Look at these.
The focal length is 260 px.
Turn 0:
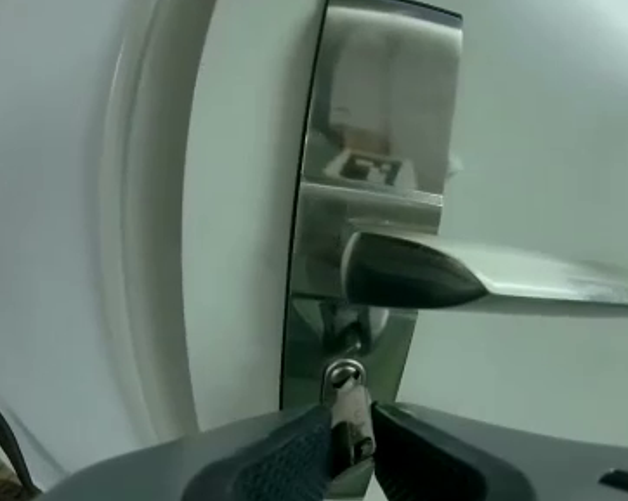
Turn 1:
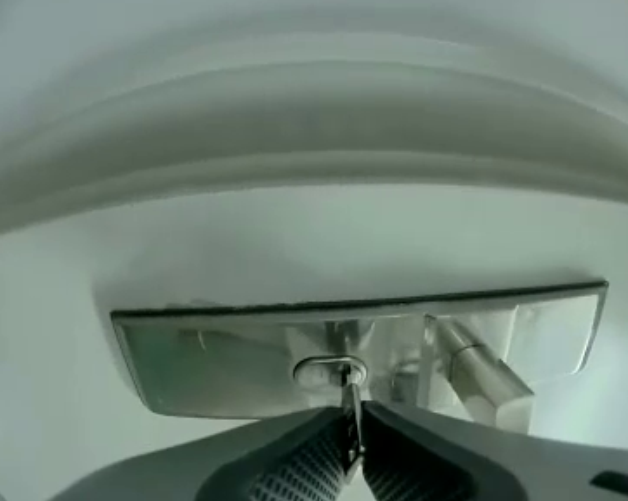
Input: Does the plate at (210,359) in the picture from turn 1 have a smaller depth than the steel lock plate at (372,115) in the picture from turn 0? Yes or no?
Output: No.
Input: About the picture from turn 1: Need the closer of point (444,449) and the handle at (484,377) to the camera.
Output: Point (444,449).
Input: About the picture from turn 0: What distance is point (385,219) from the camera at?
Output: 111 mm.
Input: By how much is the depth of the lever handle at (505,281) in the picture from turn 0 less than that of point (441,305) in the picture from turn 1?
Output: 67 mm.
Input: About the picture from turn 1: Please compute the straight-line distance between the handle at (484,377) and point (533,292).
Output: 65 mm.
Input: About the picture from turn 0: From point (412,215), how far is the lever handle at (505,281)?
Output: 60 mm.
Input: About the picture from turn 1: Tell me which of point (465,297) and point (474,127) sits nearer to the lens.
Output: Point (465,297).
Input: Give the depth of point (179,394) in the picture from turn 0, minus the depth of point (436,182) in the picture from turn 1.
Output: 78 mm.
